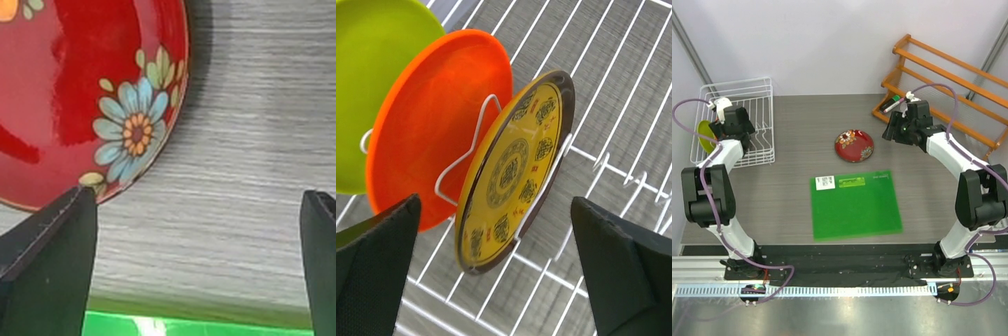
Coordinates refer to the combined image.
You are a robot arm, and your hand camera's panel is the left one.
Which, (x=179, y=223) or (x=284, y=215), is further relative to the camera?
(x=179, y=223)

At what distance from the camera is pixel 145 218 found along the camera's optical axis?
29.3cm

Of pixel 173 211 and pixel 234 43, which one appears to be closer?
pixel 234 43

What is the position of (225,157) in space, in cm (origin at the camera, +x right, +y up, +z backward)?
(2.6, 0.5, -27.1)

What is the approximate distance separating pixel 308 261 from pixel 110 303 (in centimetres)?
18.6

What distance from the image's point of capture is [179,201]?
0.284 metres

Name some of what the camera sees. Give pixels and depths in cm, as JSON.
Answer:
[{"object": "red plate", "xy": [47, 35], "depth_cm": 28.2}]

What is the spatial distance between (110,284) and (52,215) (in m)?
0.189

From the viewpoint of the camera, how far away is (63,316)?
0.397 ft

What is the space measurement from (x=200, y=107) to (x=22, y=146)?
88mm

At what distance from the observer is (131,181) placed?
27.8cm

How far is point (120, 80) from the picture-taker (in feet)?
0.907

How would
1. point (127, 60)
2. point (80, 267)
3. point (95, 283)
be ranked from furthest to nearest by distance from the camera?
point (95, 283) > point (127, 60) > point (80, 267)

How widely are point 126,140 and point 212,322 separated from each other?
0.293 feet

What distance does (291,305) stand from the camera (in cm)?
26.9

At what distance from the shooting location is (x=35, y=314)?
10.1 centimetres

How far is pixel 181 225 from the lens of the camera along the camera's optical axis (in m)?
0.286

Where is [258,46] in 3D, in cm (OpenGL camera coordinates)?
(3.8, 5.2, -25.7)
